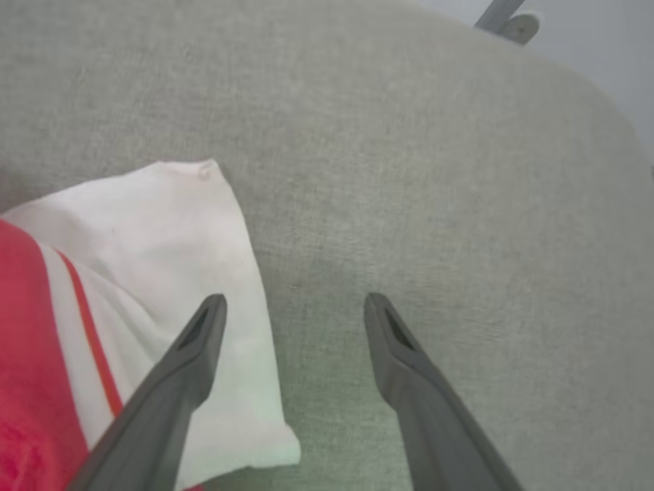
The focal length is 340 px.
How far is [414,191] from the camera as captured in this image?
203mm

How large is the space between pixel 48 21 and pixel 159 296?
0.163 metres

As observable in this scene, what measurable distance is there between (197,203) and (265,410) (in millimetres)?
96

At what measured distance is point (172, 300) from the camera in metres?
0.128

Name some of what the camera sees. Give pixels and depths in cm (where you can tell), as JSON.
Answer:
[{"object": "white sleeve", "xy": [157, 239], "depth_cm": 13.8}, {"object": "grey metal bracket", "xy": [505, 16]}]

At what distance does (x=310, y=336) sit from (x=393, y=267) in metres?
0.059

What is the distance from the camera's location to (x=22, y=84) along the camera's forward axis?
142mm

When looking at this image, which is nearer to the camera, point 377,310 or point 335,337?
point 377,310

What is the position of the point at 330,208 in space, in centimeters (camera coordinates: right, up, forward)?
(0.1, 2.0, 18.0)

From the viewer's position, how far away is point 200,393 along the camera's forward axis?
8.0cm

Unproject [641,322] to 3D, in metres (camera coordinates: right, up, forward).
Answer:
(0.214, -0.052, 0.248)

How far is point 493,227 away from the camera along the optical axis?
0.219m

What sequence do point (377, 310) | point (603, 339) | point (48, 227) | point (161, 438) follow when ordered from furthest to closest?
point (603, 339) > point (48, 227) > point (377, 310) > point (161, 438)

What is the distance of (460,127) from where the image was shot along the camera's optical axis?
0.231 metres

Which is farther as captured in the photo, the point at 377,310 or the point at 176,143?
the point at 176,143

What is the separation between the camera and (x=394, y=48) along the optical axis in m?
0.230

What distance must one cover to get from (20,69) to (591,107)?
1.301ft

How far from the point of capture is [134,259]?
0.423 ft
